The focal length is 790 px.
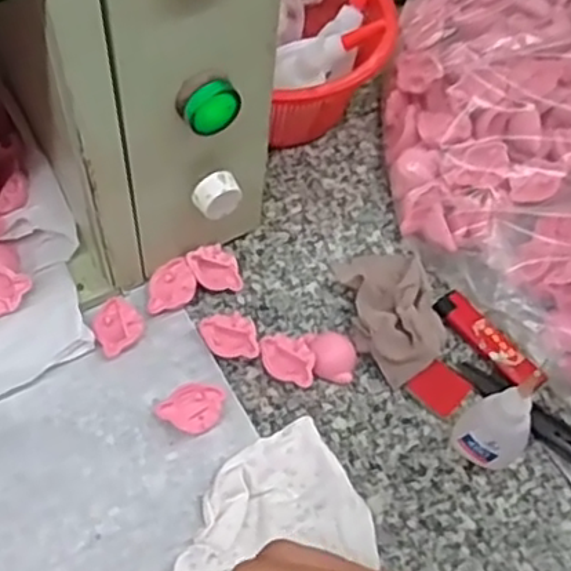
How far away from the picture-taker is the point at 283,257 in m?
0.510

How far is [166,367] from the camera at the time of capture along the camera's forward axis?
0.461 meters

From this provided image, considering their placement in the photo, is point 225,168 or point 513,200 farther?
point 513,200

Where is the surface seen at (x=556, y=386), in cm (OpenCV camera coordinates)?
(15.6, 6.0, 47.4)

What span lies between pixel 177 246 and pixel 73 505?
0.541 ft

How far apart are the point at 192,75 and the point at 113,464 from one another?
21.0cm

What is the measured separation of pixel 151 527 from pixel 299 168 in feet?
0.868

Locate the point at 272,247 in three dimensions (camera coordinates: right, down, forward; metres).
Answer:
(-0.009, -0.024, 0.513)

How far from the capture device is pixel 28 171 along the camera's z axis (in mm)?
466

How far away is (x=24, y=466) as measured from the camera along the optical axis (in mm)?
419

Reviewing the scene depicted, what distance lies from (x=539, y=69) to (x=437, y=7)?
92mm

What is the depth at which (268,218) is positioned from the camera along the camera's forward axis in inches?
20.67

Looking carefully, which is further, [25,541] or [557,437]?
[557,437]

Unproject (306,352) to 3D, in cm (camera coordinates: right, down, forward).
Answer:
(1.2, 3.9, 46.0)

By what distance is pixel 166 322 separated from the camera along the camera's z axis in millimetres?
476

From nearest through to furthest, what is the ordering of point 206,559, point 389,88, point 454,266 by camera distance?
point 206,559 → point 454,266 → point 389,88

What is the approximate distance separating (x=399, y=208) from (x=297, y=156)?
84 mm

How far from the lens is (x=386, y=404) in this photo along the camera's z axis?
461 mm

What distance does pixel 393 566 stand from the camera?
1.350 feet

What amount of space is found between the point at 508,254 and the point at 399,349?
3.63 inches

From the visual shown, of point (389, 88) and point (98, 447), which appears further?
point (389, 88)

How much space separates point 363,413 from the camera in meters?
0.457

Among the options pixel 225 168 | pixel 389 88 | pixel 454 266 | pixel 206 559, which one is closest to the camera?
pixel 206 559
